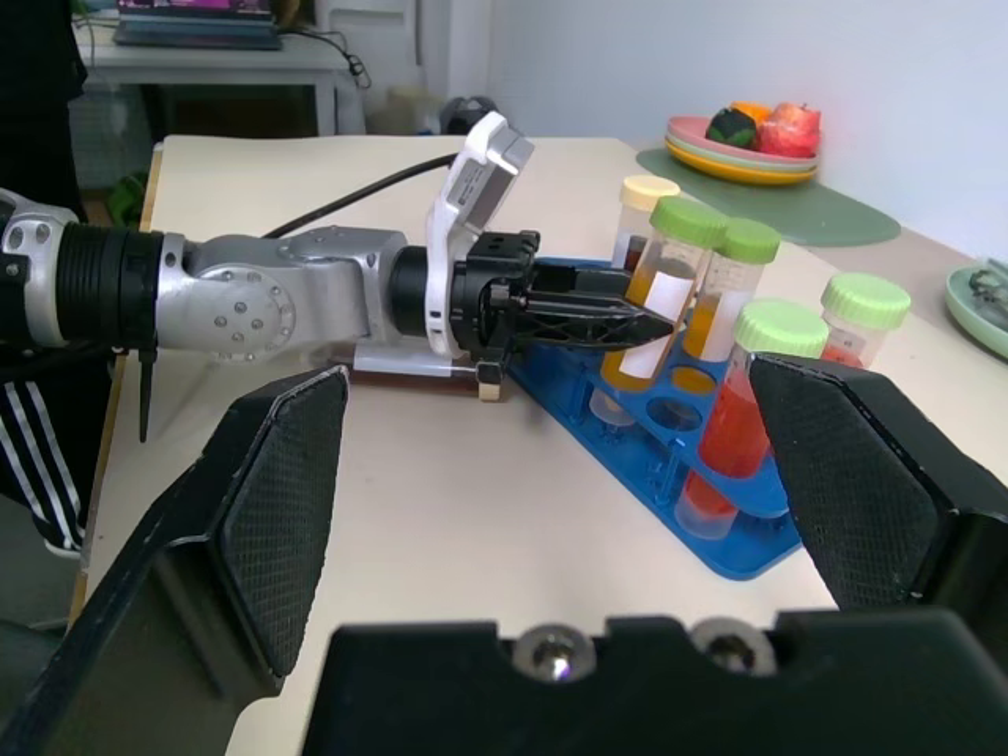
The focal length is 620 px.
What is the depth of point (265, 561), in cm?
6.9
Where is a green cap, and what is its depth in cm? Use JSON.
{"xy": [867, 300], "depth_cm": 27.9}
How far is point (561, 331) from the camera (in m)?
0.31
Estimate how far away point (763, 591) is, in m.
0.28
